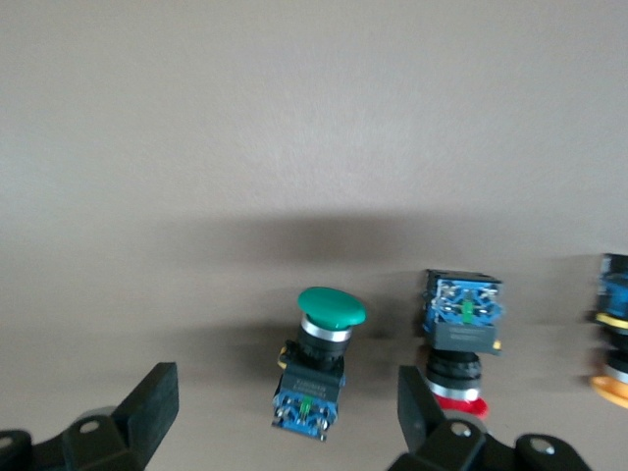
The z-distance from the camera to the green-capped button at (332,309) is 20.4 centimeters.
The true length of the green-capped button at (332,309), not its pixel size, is 3.8 centimeters.
